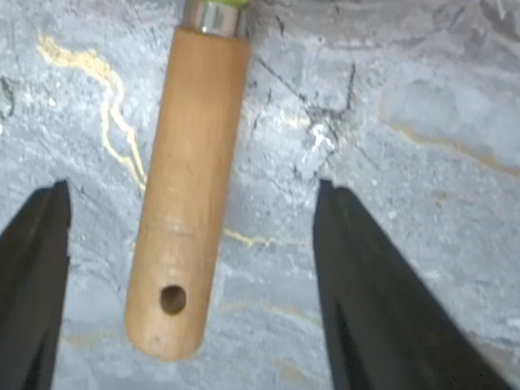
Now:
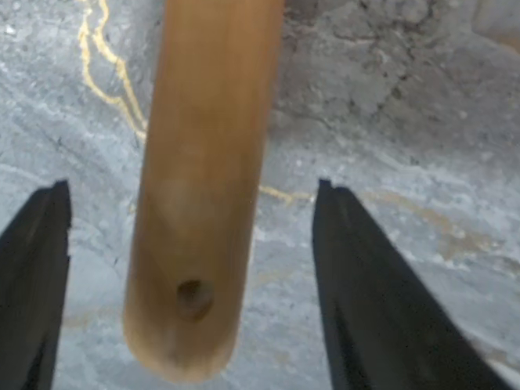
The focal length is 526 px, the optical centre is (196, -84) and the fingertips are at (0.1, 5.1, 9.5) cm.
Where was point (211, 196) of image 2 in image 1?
[188, 226]
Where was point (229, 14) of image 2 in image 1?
[205, 97]
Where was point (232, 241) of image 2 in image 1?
[203, 261]
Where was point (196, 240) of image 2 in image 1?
[177, 257]
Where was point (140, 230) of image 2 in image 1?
[140, 251]
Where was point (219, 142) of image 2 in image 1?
[195, 188]
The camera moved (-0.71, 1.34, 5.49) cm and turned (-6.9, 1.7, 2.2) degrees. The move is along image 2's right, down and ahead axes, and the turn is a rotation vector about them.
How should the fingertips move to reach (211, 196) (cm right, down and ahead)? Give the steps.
In image 1: (188, 226)
Lens distortion: small, but non-square pixels can throw off triangulation
Depth by eye: about 9.7 cm
Right of the camera: about 0.3 cm
Down from the camera: about 4.8 cm
Offset = (right, down, depth) - fingertips = (0.3, 4.8, 9.7) - (0.1, 5.1, 9.5) = (0.2, -0.3, 0.2) cm
Between the fingers? yes
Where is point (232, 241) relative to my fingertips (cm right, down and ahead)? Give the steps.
In image 1: (203, 261)
Lens distortion: small, but non-square pixels can throw off triangulation
Depth by eye: about 9.8 cm
Right of the camera: about 0.7 cm
Down from the camera: about 5.6 cm
Offset = (right, down, depth) - fingertips = (0.7, 5.6, 9.8) - (0.1, 5.1, 9.5) = (0.6, 0.5, 0.3) cm
Between the fingers? yes
